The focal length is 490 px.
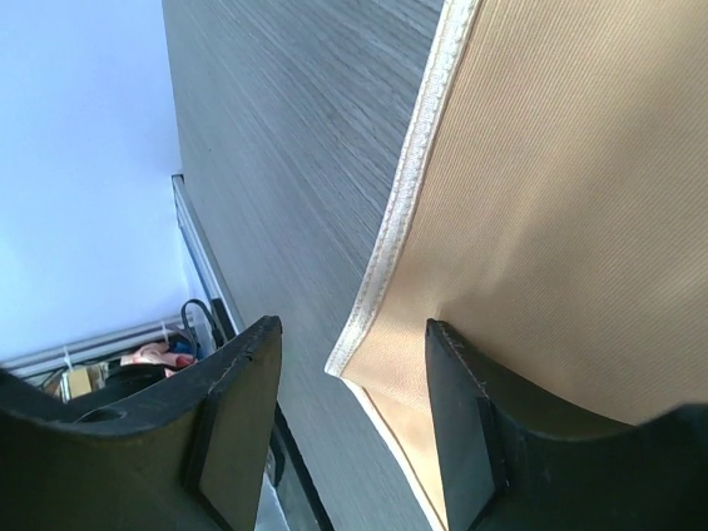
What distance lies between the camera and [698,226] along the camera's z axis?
0.077 metres

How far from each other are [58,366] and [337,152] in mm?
740

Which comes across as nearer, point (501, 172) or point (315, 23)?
point (501, 172)

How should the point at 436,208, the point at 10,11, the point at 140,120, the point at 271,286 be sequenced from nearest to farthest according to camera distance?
the point at 436,208 → the point at 271,286 → the point at 10,11 → the point at 140,120

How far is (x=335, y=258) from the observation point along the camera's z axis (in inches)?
8.70

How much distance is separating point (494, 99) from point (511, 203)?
24 millimetres

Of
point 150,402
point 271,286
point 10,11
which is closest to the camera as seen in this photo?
point 150,402

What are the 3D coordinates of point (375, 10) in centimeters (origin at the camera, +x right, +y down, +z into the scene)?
(0.6, -7.6, 14.6)

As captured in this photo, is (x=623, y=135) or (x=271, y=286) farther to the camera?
(x=271, y=286)

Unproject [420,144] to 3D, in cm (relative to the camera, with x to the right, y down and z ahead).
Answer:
(1.8, -3.3, 13.4)

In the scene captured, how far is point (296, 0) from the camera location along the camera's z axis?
193 mm

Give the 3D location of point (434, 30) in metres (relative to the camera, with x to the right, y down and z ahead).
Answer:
(0.020, -0.060, 0.124)

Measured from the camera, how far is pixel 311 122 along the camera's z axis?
8.17 inches

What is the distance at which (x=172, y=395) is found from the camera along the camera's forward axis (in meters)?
0.084

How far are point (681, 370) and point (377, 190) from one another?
108 millimetres

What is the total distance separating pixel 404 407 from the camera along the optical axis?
18.5 centimetres

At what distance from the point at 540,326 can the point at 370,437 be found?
0.143 m

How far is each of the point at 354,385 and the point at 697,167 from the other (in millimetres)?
163

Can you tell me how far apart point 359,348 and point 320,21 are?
0.407ft

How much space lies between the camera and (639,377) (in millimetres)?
93

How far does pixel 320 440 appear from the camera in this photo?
31.6cm

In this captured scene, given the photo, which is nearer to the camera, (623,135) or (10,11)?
(623,135)

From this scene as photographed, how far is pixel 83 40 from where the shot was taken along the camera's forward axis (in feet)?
1.598
